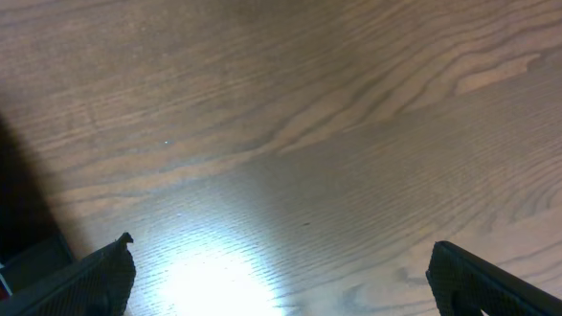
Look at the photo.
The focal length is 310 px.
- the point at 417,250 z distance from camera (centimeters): 38.3
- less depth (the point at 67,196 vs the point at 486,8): point at 67,196
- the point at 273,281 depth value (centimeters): 35.9
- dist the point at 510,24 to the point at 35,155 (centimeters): 55.2
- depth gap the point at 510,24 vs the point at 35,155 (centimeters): 6.3
